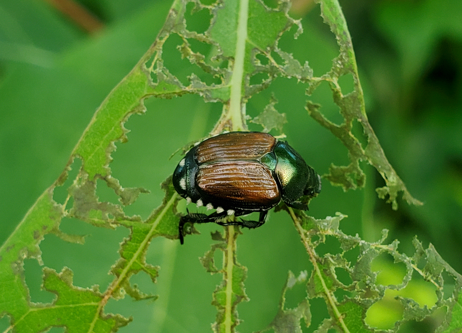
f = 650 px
Prompt: The japanese beetle at column 242, row 177: how wide? No need to be exact. Use a full sentence.
Response: The real width of the japanese beetle at column 242, row 177 is roughly 7 millimetres.

Prompt: how long is the japanese beetle at column 242, row 177 actually, not in the image
No need to be exact. Use a full sentence.
Response: In real life, the japanese beetle at column 242, row 177 is about 11 millimetres long.

Prompt: Find the depth of the japanese beetle at column 242, row 177. No need to be exact. Use a full sentence.
Response: The japanese beetle at column 242, row 177 lies at roughly 51 millimetres from the camera.

